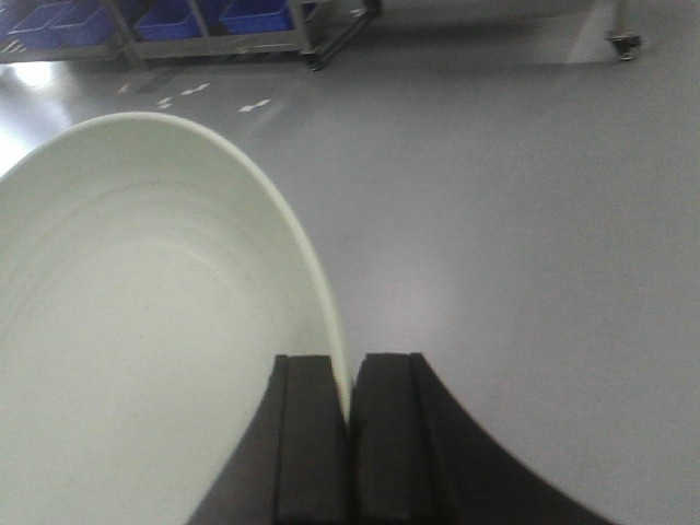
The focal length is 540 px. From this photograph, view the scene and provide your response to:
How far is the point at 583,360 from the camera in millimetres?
1169

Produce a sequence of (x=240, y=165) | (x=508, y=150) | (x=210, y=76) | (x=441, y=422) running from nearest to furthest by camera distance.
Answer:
1. (x=441, y=422)
2. (x=240, y=165)
3. (x=508, y=150)
4. (x=210, y=76)

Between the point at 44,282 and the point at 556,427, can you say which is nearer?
the point at 44,282

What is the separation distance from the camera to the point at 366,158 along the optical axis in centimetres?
196.4

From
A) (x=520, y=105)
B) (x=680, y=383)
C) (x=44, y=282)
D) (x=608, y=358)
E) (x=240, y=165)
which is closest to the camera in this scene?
(x=240, y=165)

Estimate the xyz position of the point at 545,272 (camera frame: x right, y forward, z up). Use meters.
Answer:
(0.492, 1.365, -0.071)

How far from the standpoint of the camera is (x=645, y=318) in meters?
1.20

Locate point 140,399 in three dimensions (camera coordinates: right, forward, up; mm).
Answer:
(-66, 172, -49)

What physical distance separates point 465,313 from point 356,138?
96.7 centimetres

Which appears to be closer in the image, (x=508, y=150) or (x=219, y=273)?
(x=219, y=273)

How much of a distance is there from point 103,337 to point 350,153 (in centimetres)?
186.9

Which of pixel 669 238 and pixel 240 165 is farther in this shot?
pixel 669 238

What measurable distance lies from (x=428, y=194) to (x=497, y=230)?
0.28m

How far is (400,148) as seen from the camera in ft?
6.37

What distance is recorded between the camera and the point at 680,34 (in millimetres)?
1919

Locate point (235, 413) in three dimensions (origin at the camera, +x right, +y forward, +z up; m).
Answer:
(-0.033, 0.157, -0.049)

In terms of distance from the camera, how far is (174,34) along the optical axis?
113.53 inches

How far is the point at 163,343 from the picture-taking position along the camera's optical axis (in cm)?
17.4

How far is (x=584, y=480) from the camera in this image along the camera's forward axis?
3.276 feet

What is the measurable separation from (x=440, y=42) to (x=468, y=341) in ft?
5.31

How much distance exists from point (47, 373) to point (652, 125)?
1.81 m

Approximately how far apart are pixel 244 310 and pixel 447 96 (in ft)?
6.76

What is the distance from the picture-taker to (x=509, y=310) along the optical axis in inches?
51.85
